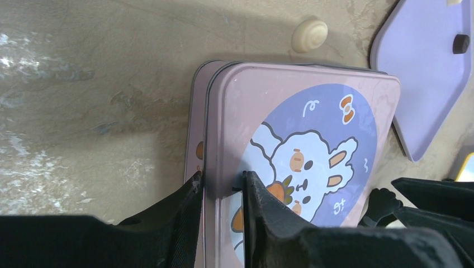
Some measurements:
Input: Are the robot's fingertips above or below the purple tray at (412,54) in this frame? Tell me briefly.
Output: The robot's fingertips appear below the purple tray at (412,54) in the frame.
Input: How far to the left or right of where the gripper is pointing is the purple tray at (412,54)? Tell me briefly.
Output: 10.0 inches to the right.
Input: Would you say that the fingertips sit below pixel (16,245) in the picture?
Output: No.
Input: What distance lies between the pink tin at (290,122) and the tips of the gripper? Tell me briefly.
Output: The gap is 2.1 inches.
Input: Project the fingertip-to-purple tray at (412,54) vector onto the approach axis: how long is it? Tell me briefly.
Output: 9.2 inches in the pointing direction.
